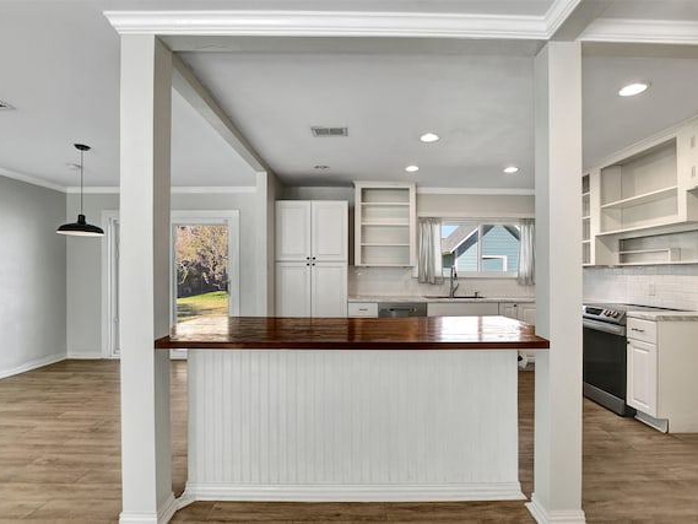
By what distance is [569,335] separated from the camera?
2.04 metres

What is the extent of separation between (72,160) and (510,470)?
5.06 metres

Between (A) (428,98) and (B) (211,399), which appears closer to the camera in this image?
(B) (211,399)

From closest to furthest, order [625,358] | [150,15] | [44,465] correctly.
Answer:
[150,15], [44,465], [625,358]

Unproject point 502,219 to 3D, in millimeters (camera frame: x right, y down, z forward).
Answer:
(2185, -609, 5923)

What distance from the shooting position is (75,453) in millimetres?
3005

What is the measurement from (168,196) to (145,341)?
75cm

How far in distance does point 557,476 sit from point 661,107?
8.91 feet

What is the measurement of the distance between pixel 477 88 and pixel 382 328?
5.51 feet

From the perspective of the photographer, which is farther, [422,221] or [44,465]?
[422,221]

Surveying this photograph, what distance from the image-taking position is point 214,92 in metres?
2.79

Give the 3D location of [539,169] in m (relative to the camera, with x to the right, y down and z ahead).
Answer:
(0.99, -0.48, 2.17)

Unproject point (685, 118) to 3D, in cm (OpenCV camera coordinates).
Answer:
(263, -112, 322)

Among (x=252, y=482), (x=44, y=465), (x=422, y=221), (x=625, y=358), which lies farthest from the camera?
(x=422, y=221)

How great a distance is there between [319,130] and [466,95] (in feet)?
4.11

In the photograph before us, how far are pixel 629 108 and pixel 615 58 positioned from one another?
36.1 inches

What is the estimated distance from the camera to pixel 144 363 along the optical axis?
205 centimetres

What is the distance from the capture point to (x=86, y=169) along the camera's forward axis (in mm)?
5066

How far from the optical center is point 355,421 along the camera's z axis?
237 cm

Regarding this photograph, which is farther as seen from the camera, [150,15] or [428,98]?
[428,98]

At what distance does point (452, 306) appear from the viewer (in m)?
5.30

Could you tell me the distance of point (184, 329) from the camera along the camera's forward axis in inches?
100.0

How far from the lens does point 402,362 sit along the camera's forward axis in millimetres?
2372
